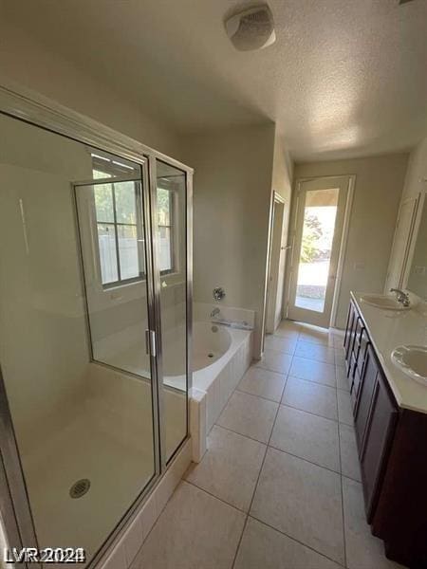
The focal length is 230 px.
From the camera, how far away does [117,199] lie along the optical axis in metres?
1.83

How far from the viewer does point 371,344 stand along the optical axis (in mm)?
1660

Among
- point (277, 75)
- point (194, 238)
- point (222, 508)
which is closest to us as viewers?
point (222, 508)

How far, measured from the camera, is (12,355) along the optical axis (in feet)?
4.86

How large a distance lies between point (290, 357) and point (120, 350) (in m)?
2.15

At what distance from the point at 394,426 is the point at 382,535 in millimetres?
595

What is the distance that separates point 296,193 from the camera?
3811 mm

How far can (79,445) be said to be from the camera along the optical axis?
5.52 ft

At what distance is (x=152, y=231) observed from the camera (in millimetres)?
1183

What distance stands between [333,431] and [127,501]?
1621mm

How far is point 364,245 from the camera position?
3.52 m

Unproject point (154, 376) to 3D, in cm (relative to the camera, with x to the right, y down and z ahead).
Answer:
(-36, 55, 140)

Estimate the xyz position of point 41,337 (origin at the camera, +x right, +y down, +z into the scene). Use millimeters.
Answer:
(-1213, 371, 1639)

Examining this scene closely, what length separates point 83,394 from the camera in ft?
6.25

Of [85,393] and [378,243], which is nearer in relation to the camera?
[85,393]

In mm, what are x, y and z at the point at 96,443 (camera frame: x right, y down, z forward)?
(-853, 1158, 1694)

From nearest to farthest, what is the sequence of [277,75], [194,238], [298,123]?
[277,75], [298,123], [194,238]

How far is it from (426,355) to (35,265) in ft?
8.42

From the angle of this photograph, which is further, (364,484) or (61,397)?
(61,397)

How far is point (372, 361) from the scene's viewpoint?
158 cm

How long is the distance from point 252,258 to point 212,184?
1.02m

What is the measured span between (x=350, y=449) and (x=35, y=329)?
2479mm

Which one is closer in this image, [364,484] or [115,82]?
[364,484]
